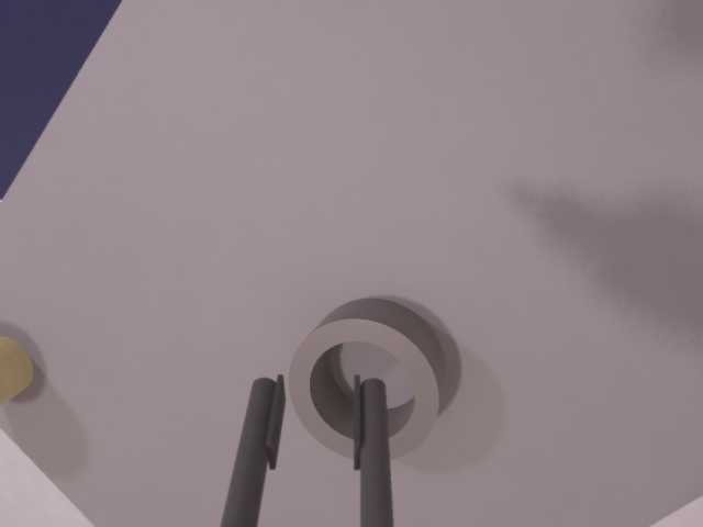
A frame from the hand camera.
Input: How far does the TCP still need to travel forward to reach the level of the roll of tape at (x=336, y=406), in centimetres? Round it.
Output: 18 cm
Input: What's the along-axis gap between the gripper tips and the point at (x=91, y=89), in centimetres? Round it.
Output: 33 cm
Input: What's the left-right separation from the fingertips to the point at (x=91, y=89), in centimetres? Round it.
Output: left by 20 cm
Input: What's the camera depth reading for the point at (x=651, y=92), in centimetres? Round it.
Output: 33 cm
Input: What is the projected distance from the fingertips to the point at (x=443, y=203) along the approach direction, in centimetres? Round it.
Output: 24 cm
